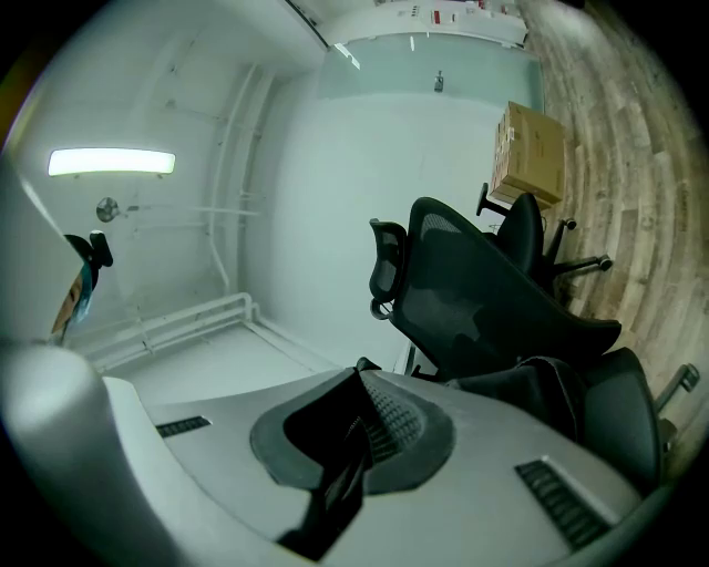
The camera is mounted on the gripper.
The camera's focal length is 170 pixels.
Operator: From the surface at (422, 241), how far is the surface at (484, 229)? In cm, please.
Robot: 118.8 cm.
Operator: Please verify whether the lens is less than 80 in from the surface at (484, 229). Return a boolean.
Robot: True
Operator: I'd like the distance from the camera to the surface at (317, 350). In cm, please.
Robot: 191.9 cm.
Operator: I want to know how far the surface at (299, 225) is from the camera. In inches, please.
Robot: 72.2 in.
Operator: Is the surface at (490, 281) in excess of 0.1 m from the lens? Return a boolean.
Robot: True
